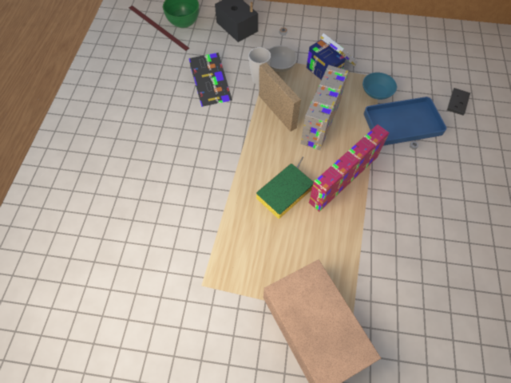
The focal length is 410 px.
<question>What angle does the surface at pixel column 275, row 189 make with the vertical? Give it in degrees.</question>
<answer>90</answer>
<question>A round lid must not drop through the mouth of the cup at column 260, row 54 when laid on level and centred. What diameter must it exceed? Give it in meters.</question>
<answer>0.049</answer>
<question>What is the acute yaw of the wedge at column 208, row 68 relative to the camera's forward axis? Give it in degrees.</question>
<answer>16</answer>
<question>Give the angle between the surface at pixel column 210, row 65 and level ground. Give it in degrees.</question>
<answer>11</answer>
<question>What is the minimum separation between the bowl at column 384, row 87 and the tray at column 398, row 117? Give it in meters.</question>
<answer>0.012</answer>
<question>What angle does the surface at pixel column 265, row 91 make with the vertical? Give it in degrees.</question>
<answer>0</answer>
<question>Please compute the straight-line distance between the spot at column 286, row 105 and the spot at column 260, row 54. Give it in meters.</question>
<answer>0.176</answer>
